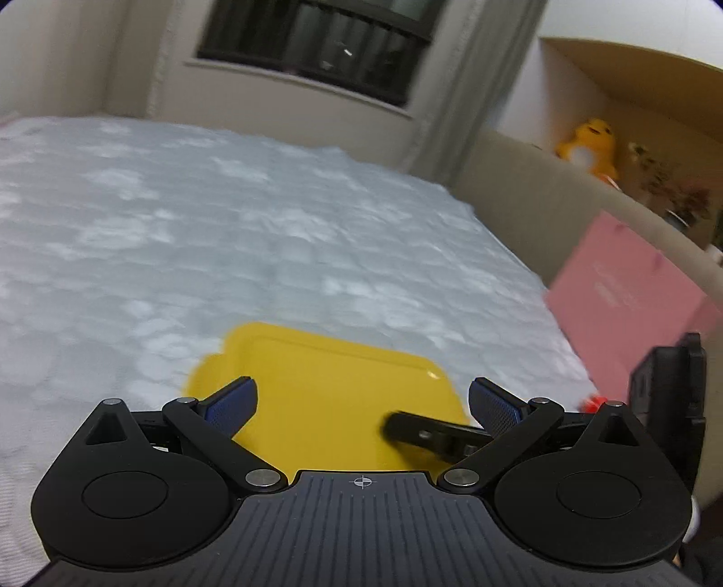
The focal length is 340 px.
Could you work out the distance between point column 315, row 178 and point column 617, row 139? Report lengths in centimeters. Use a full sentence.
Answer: Going straight from point column 315, row 178 to point column 617, row 139 covers 140.8 centimeters.
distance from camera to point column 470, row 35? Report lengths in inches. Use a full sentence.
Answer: The distance from the camera to point column 470, row 35 is 60.1 inches.
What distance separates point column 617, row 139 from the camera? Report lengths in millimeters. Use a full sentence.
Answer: Point column 617, row 139 has a depth from the camera of 1108 millimeters.
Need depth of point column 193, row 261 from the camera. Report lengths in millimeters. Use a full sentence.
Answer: Point column 193, row 261 sits 408 millimeters from the camera.
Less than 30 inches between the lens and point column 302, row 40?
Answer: nope
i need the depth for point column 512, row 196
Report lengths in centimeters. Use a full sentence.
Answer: Point column 512, row 196 is at a depth of 103.0 centimeters.
